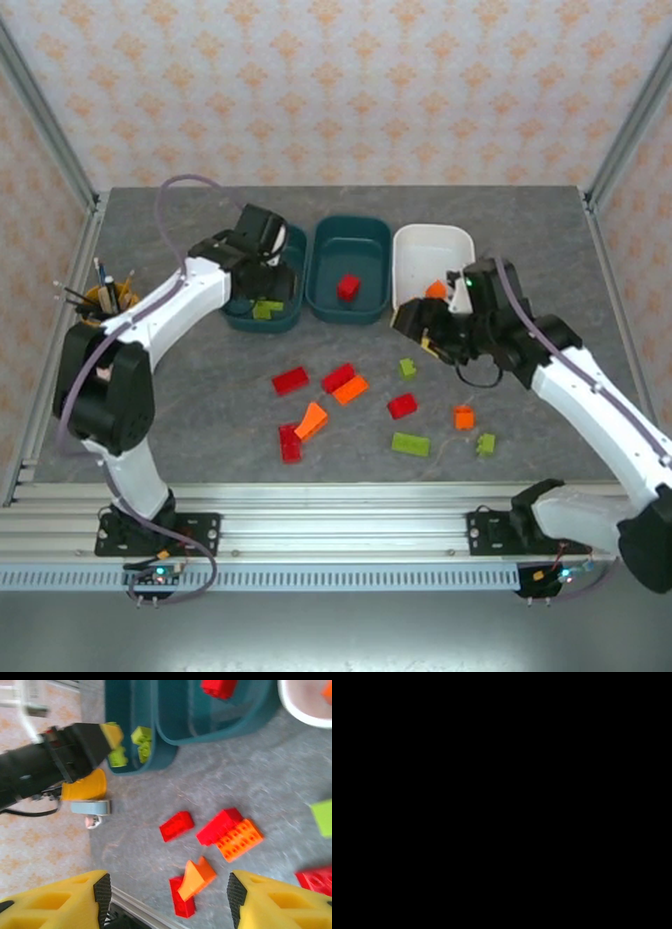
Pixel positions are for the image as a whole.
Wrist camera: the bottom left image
gripper-frame in-plane end effector move to the orange lego at 197,879 ... right: 2 in and down: 6 in
gripper-frame in-plane end effector move to the red lego at 181,903 ... right: 1 in and down: 9 in
the orange lego at 197,879 forward separation from the jaw tips along the gripper's pointing direction ... 6 in
the red lego at 181,903 forward offset from the gripper tips along the gripper's pointing direction ... 7 in
